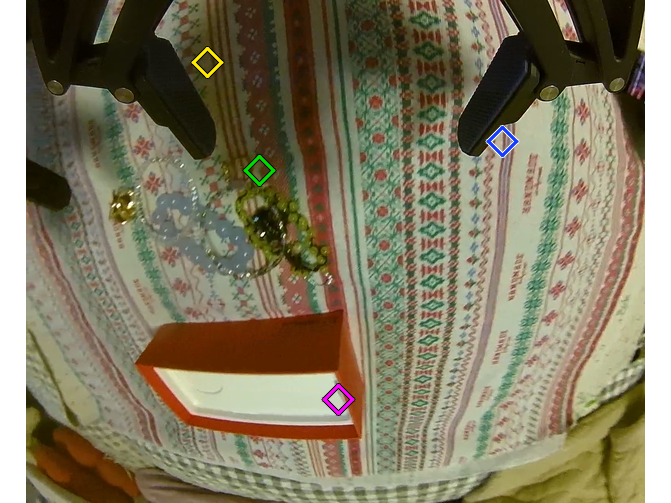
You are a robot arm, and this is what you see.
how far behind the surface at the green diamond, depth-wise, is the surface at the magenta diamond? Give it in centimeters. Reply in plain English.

The surface at the magenta diamond is farther from the camera than the surface at the green diamond by 4.2 centimetres.

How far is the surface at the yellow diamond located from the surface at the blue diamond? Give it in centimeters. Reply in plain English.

Measured point to point, the surface at the yellow diamond and the surface at the blue diamond are 18.5 centimetres apart.

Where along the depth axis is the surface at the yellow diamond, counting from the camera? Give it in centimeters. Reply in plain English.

The surface at the yellow diamond has a depth from the camera of 12.4 centimetres.

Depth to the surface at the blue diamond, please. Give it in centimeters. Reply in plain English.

The distance between the lens and the surface at the blue diamond is 13.5 centimetres.

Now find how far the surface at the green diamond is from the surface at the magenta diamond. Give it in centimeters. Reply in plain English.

The distance from the surface at the magenta diamond to the surface at the green diamond is 18.0 centimetres.

